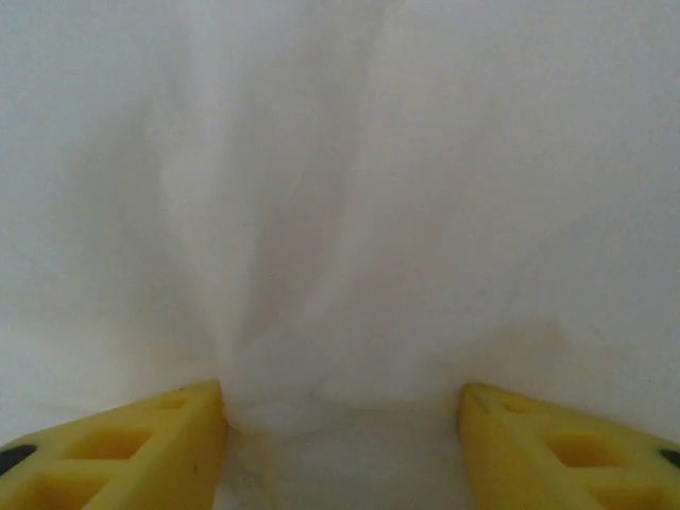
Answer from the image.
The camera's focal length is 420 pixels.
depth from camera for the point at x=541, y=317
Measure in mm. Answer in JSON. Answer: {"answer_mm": 74}
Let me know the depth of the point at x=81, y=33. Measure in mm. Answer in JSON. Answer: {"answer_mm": 78}
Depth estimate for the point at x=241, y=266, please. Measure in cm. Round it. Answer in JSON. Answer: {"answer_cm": 8}
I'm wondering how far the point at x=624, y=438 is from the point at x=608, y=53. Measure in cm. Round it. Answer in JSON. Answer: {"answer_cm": 6}
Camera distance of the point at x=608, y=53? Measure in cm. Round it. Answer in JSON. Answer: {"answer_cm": 7}
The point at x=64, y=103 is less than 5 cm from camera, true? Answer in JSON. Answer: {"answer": false}
